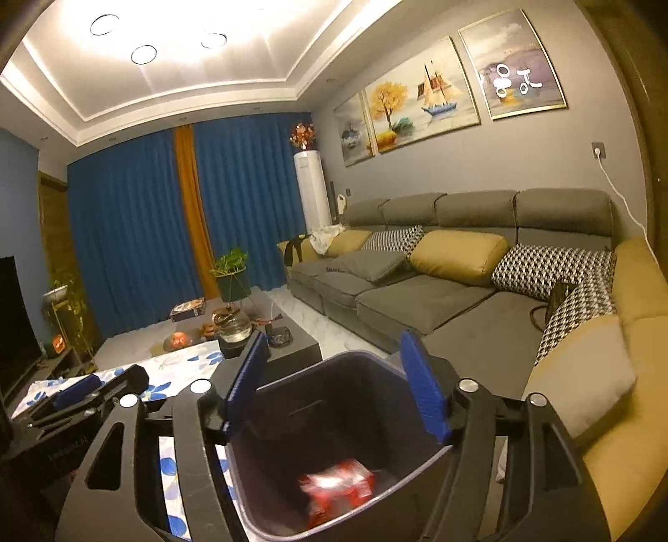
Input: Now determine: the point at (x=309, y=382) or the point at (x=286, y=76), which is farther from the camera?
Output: the point at (x=286, y=76)
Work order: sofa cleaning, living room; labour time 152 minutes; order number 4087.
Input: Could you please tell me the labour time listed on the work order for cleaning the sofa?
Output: 152 minutes
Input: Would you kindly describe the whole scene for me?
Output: This is a living room with a long grey and mustard-yellow sofa, framed pictures on the wall above it, and a low table with a plant and other items on it. Blue curtains with an orange strip hang at the far end, beneath a lit recessed ceiling. In the foreground, black gripper arms with blue tips are at a dark bin that has a red and white wrapper inside.
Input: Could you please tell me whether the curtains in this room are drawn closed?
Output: Yes, they are closed.
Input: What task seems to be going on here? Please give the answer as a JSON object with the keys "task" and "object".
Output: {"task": "holding or moving a bin with the gripper", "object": "dark grey bin with a red and white wrapper inside"}
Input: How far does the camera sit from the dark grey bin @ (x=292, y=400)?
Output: 34 centimeters
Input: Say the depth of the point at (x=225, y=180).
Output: 293 centimeters
